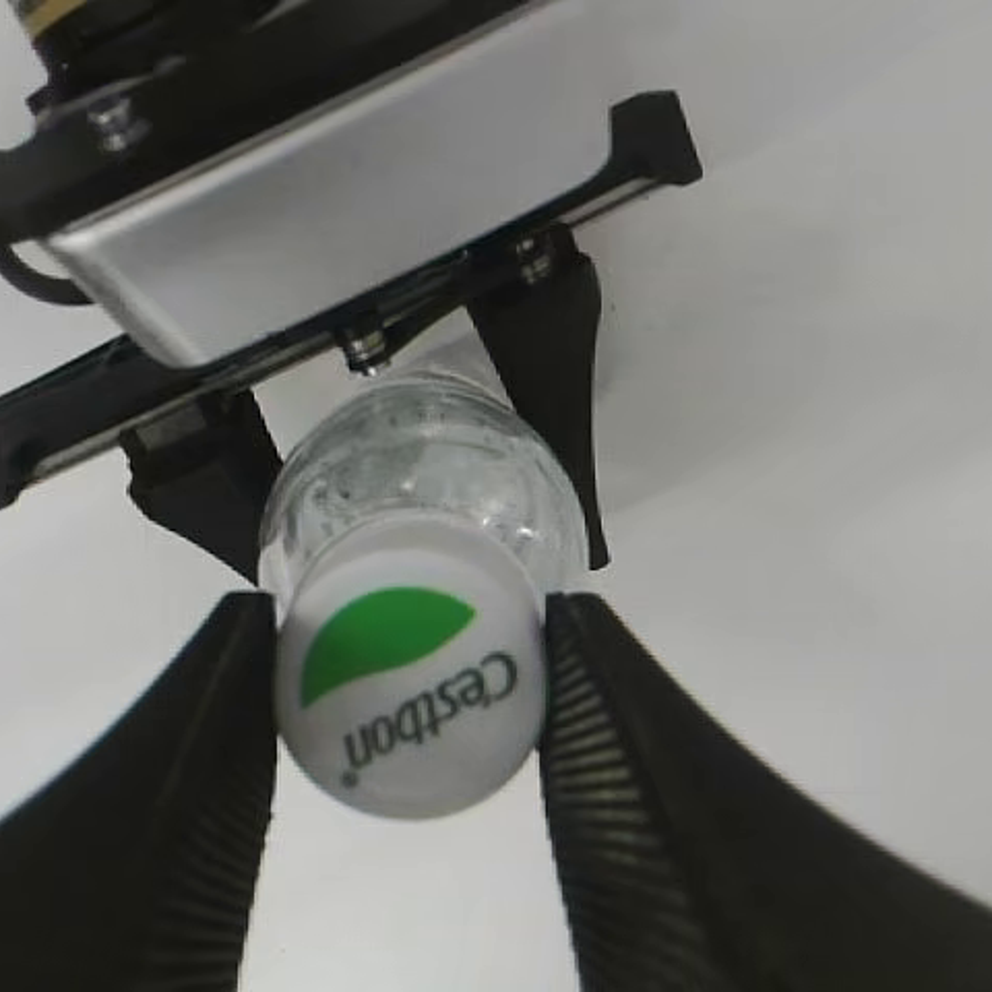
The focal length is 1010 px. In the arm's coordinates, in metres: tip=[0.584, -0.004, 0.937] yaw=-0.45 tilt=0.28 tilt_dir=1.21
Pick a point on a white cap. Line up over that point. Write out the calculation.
White cap: at (408, 701)
Going straight down, the gripper lands at: (413, 669)
Gap right in the image ≈ -0.001 m
Gap up in the image ≈ 0.000 m
Image right, in the arm's axes = (cos(yaw), sin(yaw)) = (cos(-0.45), sin(-0.45)) = (0.900, -0.435)
Image up, in the arm's axes = (-sin(yaw), cos(yaw)) = (0.435, 0.900)
Move = gap right × image right + gap up × image up = -0.001 × (0.900, -0.435) + 0.000 × (0.435, 0.900) = (-0.001, 0.000) m
New position = tip + move = (0.584, -0.004) + (-0.001, 0.000) = (0.583, -0.004) m
Distance to move = √((-0.001)² + 0.000²) = 0.001 m
Lined up to begin with (within 0.02 m)? 0.001 < 0.02, so yes
